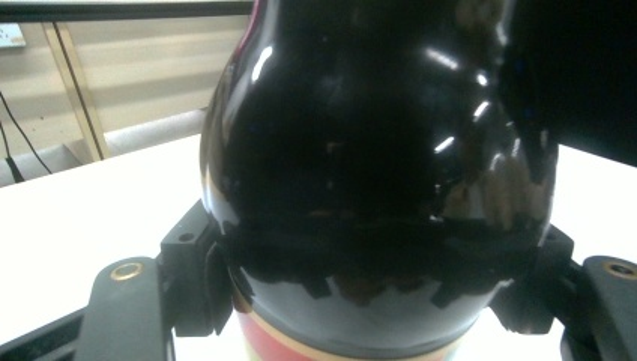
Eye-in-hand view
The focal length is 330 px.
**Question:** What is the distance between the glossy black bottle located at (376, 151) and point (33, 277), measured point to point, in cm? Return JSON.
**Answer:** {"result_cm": 26.9}

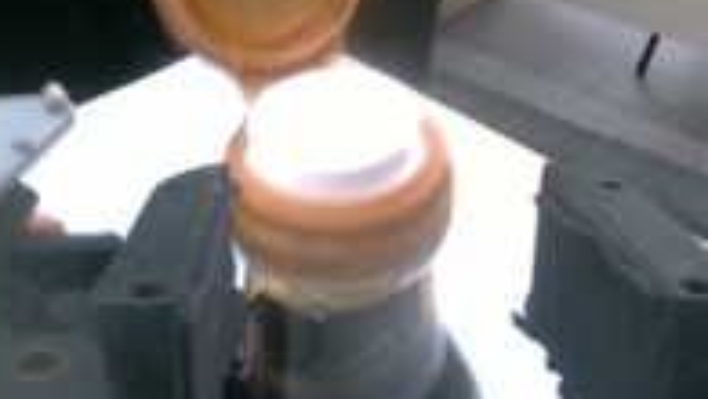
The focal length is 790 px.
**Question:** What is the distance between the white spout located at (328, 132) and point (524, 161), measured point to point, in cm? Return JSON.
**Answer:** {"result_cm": 42.1}

